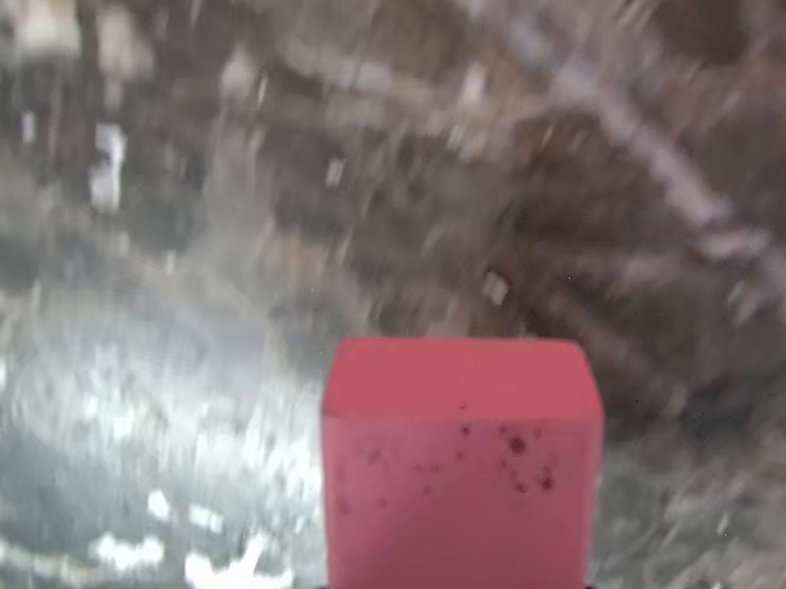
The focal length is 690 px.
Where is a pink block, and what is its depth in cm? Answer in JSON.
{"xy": [462, 428], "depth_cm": 7.5}
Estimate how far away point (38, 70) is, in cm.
11.7
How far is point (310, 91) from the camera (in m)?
0.12
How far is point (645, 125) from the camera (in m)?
0.12
